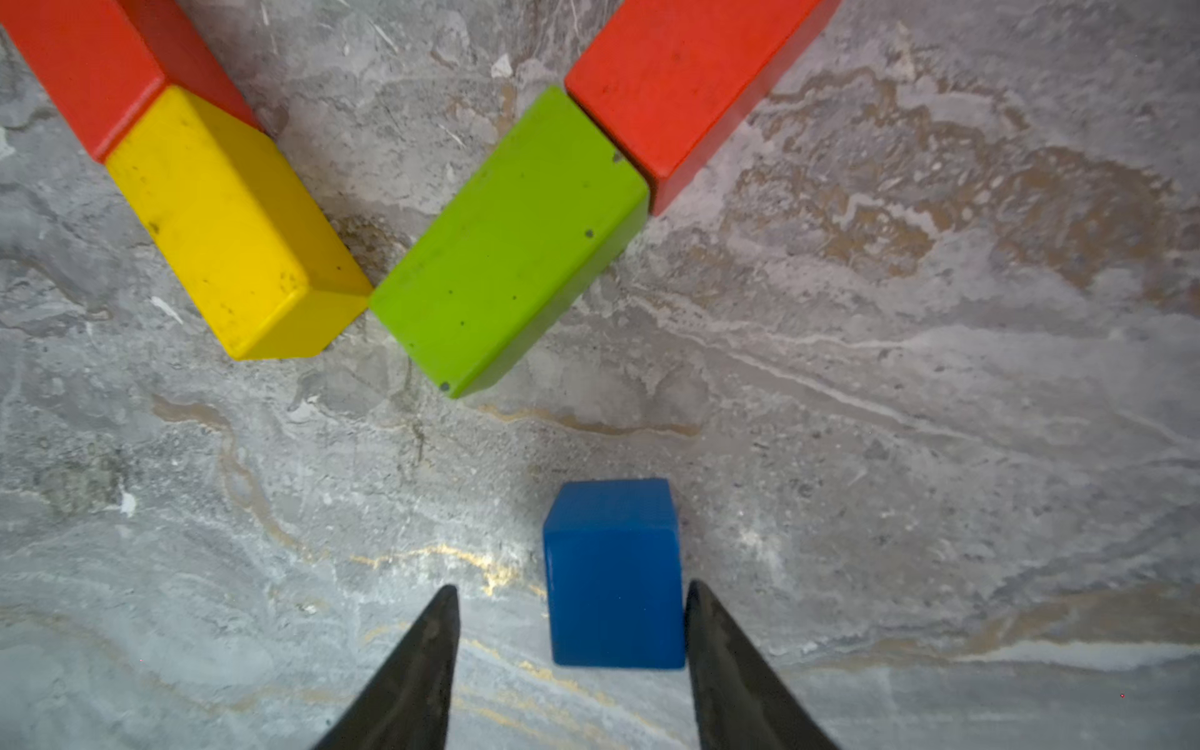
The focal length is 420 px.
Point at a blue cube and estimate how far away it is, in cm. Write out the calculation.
Pixel: (612, 570)
Opposite edges: (546, 580), (681, 573)
Apparent size = sqrt((681 - 546)^2 + (580 - 573)^2) = 135 px
Actual size ≈ 2.9 cm
Distance from the camera = focal length * actual size / apparent size = 420 * 2.9 / 135 = 9.0 cm
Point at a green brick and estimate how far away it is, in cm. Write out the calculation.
Pixel: (514, 241)
Opposite edges: (409, 354), (610, 143)
Apparent size = sqrt((610 - 409)^2 + (354 - 143)^2) = 291 px
Actual size ≈ 6.2 cm
Distance from the camera = focal length * actual size / apparent size = 420 * 6.2 / 291 = 8.9 cm
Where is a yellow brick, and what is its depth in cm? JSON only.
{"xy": [226, 227], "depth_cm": 10.2}
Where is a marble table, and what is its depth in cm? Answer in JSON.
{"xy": [908, 390], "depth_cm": 10.8}
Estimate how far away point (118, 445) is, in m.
0.14
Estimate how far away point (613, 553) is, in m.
0.09
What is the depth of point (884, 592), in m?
0.11
